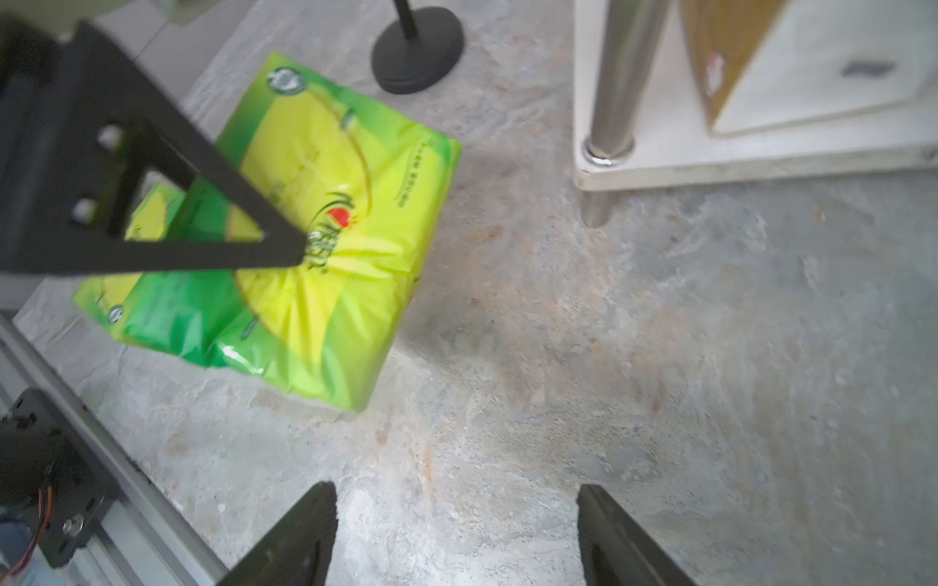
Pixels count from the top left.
Tell me how much farther the gripper must advance to line up with the black stand located at (418,47). Measure in centimeters.
40.5
Give the lateral move that would center the gripper on the black stand located at (418,47). Measure in centimeters. Count left as positive.
4.7
Which one, up or down in the camera frame, makes the tool point straight at the black stand located at (418,47)?
up
